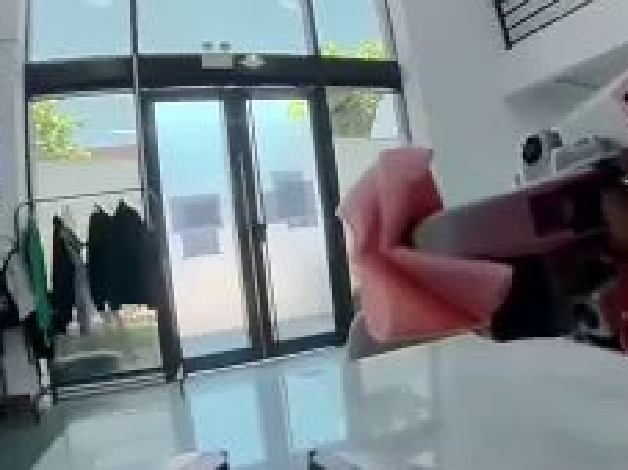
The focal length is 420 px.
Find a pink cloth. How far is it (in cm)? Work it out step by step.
Location: (416, 297)
Endpoints: (402, 150), (447, 333)
Apparent size = sqrt((447 - 402)^2 + (333 - 150)^2) = 188 px
True size ≈ 10.4 cm
Distance = focal length * true size / apparent size = 420 * 10.4 / 188 = 23.2 cm
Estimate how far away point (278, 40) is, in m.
3.876
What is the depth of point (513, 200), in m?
0.205
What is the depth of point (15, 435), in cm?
237.3
